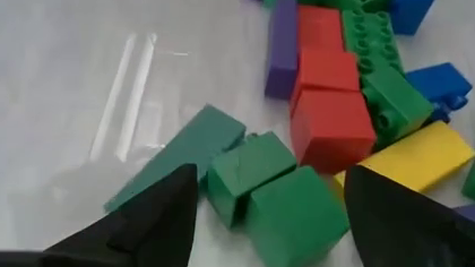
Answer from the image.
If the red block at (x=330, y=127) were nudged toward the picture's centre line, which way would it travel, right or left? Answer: Left.
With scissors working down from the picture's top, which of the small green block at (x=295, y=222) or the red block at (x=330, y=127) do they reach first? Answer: The red block.
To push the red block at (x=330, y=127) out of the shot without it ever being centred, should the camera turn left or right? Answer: Left.
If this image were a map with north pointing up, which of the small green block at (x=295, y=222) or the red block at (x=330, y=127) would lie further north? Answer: The red block.
